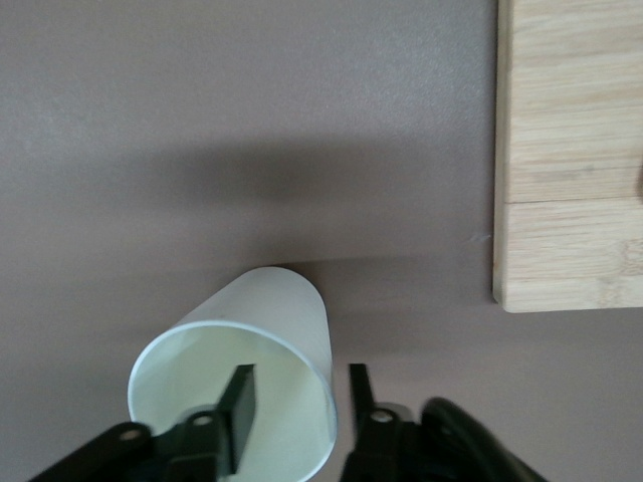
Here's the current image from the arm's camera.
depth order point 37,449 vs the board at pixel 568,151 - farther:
Point 37,449.
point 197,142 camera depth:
7 inches.
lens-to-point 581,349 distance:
8 inches.
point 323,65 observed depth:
7 inches.
